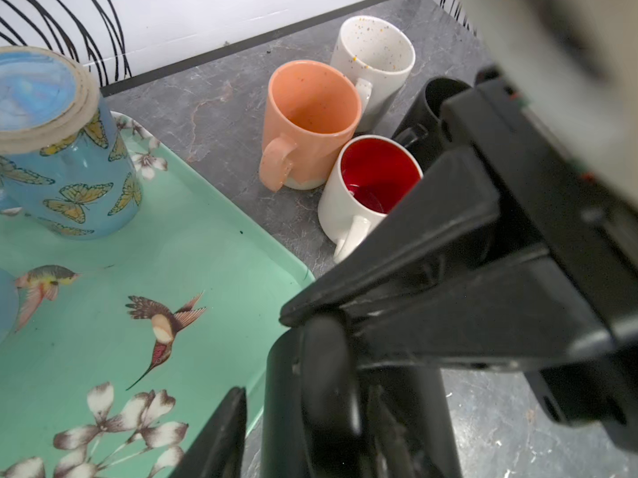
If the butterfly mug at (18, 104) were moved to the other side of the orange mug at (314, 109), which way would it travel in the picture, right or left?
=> Right.
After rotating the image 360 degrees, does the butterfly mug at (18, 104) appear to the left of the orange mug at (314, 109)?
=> Yes.
